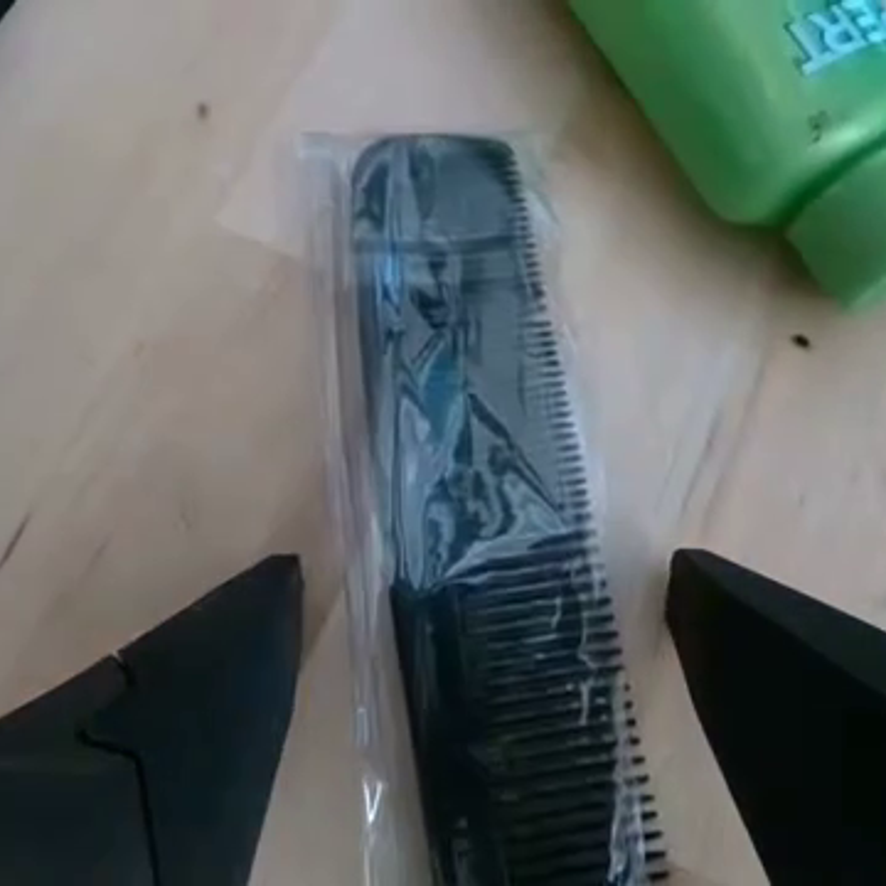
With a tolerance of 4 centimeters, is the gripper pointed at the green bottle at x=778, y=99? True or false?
false
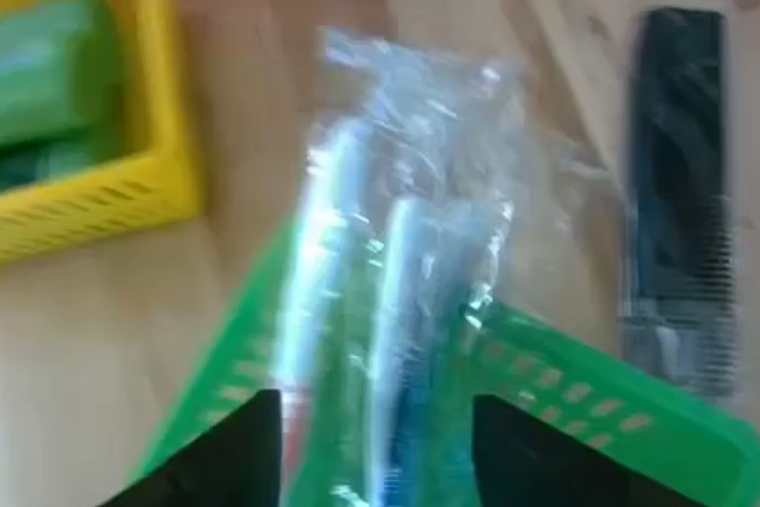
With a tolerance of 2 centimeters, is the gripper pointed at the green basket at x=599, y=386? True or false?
false
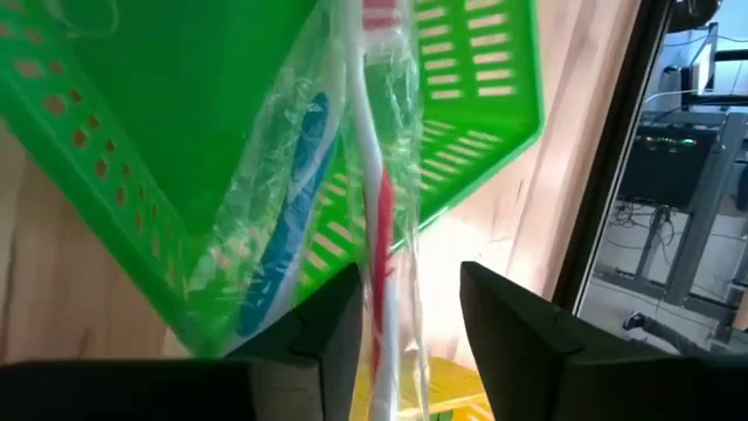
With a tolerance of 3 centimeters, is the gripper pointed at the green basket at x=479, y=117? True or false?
false
